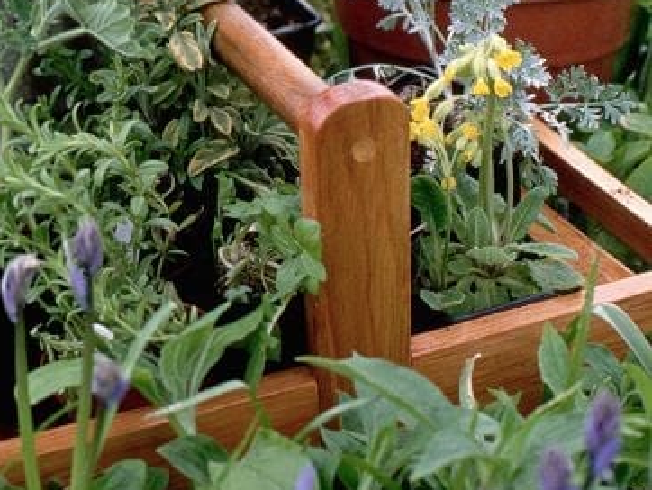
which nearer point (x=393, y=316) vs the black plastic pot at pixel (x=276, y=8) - point (x=393, y=316)
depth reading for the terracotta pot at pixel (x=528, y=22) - 135 centimetres
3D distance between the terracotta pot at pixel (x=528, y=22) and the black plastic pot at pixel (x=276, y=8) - 20 centimetres
